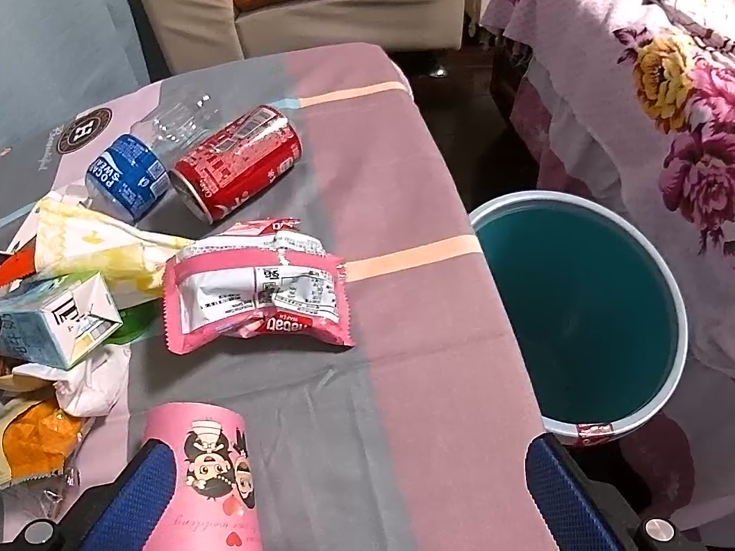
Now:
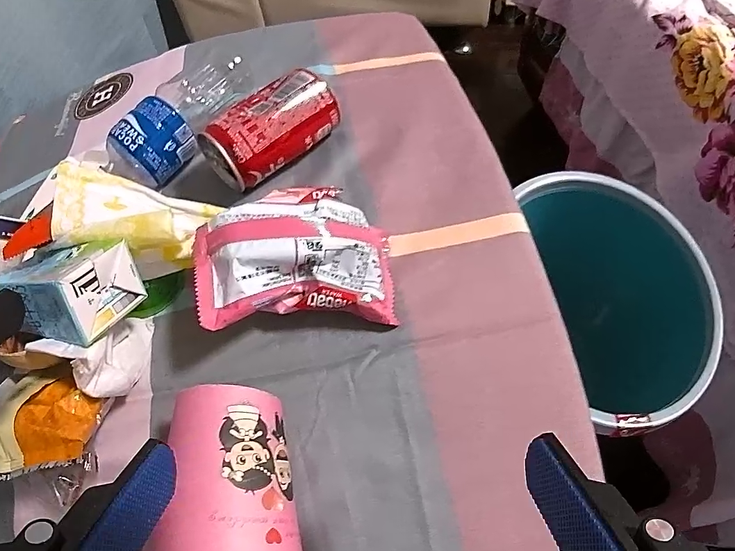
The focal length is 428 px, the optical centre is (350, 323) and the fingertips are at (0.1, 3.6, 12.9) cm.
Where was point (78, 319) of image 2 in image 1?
[59, 344]
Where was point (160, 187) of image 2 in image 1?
[136, 220]
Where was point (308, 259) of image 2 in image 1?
[266, 287]
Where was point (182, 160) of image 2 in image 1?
[155, 195]
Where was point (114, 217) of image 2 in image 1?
[91, 250]
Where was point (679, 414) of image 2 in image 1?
[643, 421]
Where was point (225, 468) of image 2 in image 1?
[189, 477]
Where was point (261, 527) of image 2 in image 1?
[222, 530]
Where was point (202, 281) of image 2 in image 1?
[171, 309]
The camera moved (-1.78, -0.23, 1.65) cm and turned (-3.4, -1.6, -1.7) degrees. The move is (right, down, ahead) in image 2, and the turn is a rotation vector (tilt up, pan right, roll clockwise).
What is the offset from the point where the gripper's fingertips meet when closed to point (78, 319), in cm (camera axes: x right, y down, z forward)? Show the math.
Match in image 1: (59, 344)
Lens distortion: too large to triangulate
Estimated depth: about 17.6 cm
Right of the camera: about -13.1 cm
Down from the camera: about -0.2 cm
Offset = (right, down, depth) - fingertips = (-13.1, -0.2, 17.6) - (0.1, 3.6, 12.9) = (-13.2, -3.8, 4.7) cm
Between the fingers? no
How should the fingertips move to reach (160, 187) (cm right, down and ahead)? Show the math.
Match in image 1: (136, 220)
Lens distortion: too large to triangulate
Estimated depth: about 29.6 cm
Right of the camera: about -14.6 cm
Down from the camera: about -10.5 cm
Offset = (right, down, depth) - fingertips = (-14.6, -10.5, 29.6) - (0.1, 3.6, 12.9) = (-14.7, -14.1, 16.7) cm
Between the fingers? no
